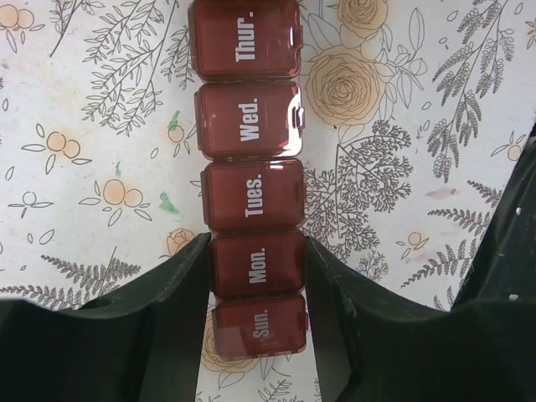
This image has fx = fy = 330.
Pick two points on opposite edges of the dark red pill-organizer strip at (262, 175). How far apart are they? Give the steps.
Actual size ~ 4.0 cm
Endpoints: (201, 180), (303, 173)
Size in pixels = sqrt((303 - 201)**2 + (180 - 173)**2) = 102 px
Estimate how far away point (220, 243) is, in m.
0.13
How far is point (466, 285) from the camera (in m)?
0.19
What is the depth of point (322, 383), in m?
0.10
